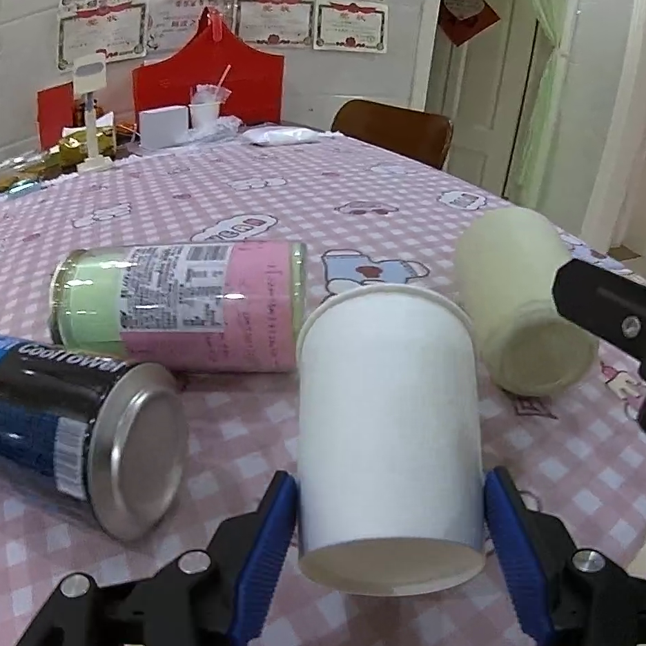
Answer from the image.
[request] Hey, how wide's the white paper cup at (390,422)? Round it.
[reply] about 5 cm
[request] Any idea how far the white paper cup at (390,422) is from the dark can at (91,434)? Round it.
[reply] about 9 cm
